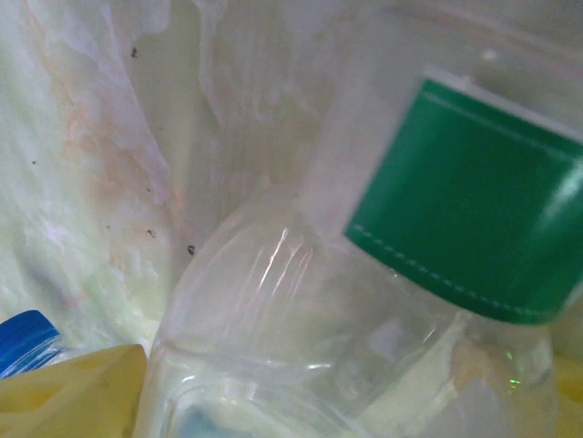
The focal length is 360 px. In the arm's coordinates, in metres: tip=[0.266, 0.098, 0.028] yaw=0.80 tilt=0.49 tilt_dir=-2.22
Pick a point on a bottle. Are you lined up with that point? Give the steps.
Bottle: pixel (373, 300)
Going straight down, the gripper lands at: (320, 326)
Gap right in the image ≈ 0.014 m
Gap up in the image ≈ 0.013 m
Image right, in the arm's axes = (cos(yaw), sin(yaw)) = (cos(0.80), sin(0.80)) = (0.697, 0.717)
Image up, in the arm's axes = (-sin(yaw), cos(yaw)) = (-0.717, 0.697)
Move = gap right · image right + gap up · image up = 0.014 · (0.697, 0.717) + 0.013 · (-0.717, 0.697) = (0.000, 0.019) m
Target = tip + move = (0.266, 0.098) + (0.000, 0.019) = (0.266, 0.117) m
Distance to move = √(0.000² + 0.019²) = 0.019 m
Lined up (within 0.02 m)? 0.019 < 0.02, so yes
